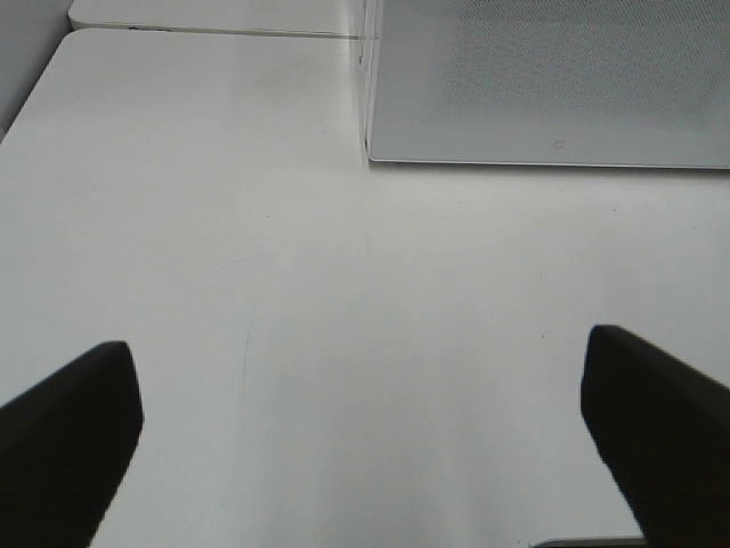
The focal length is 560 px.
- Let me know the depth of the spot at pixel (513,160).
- 538 mm
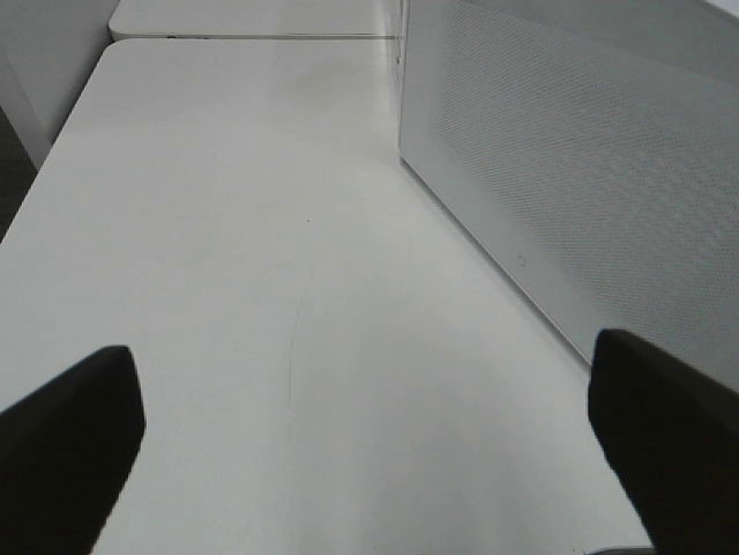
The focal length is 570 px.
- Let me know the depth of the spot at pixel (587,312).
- 393 mm
